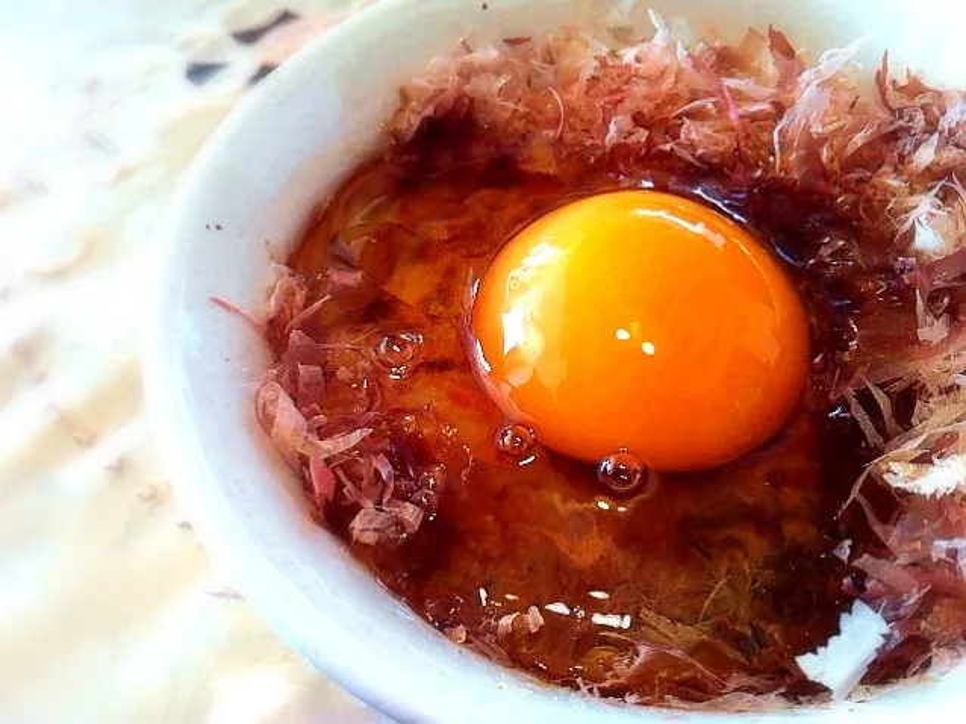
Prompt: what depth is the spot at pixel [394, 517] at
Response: 6.7 in

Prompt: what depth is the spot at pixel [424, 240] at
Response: 7.8 in

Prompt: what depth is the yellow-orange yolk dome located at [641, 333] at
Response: 6.8 in

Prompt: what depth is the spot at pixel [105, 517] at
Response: 7.7 in

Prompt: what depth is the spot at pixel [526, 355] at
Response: 6.9 in

